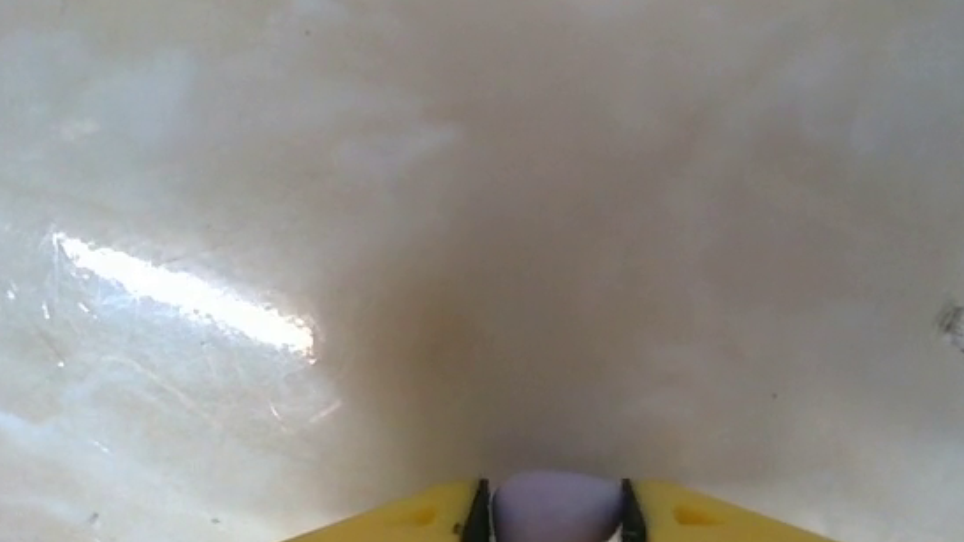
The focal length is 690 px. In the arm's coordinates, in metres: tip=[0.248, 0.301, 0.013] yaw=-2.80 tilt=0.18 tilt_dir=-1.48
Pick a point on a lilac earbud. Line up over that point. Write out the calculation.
Lilac earbud: at (546, 523)
Spot straight below the gripper: (557, 513)
Offset right in the image ~ -0.002 m
Offset up in the image ~ 0.001 m
Image right, in the arm's axes = (cos(yaw), sin(yaw)) = (cos(-2.80), sin(-2.80)) = (-0.942, -0.335)
Image up, in the arm's axes = (-sin(yaw), cos(yaw)) = (0.335, -0.942)
Move = offset right * image right + offset up * image up = -0.002 * (-0.942, -0.335) + 0.001 * (0.335, -0.942) = (0.002, 0.000) m
New position = tip + move = (0.248, 0.301) + (0.002, 0.000) = (0.250, 0.301) m
Distance to move = sqrt(0.002**2 + 0.000**2) = 0.002 m
Lined up to begin with (within 0.02 m)? 0.002 < 0.02, so yes
